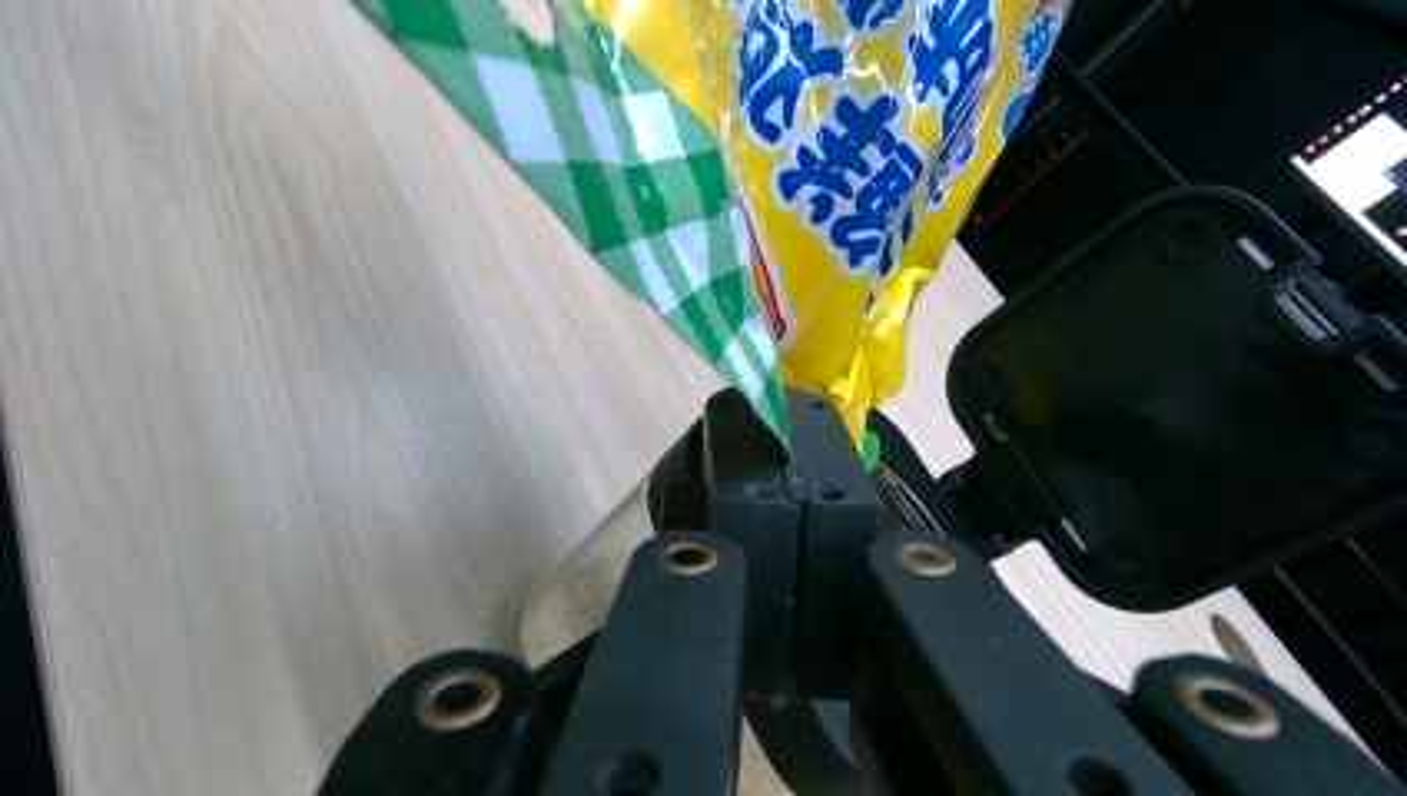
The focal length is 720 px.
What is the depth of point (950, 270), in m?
0.552
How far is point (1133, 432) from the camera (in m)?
0.152
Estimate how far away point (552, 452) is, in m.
0.218
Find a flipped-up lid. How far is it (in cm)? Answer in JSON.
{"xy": [1179, 406], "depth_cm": 14.7}
